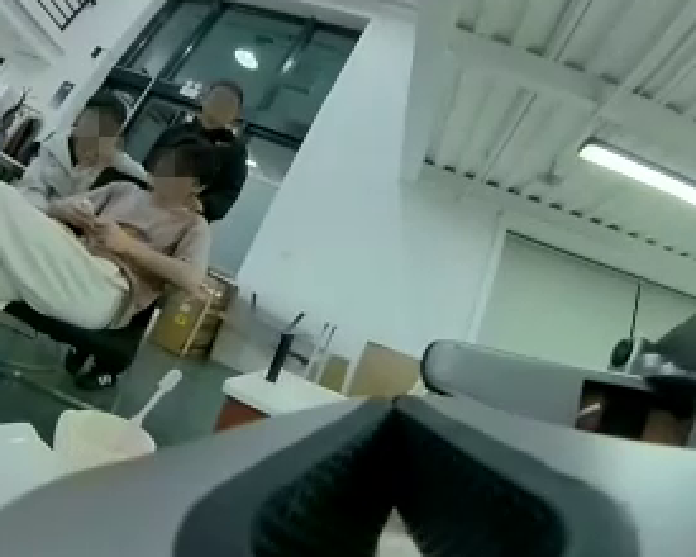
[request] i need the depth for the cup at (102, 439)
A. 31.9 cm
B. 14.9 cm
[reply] A
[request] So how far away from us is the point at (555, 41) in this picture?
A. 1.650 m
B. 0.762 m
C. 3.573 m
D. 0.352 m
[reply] A
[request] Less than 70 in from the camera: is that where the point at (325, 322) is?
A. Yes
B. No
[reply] B
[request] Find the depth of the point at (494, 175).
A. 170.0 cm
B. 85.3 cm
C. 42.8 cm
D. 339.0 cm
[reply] D
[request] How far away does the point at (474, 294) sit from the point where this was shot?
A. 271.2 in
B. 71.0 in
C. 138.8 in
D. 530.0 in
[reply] C
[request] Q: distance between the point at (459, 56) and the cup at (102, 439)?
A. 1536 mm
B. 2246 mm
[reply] B
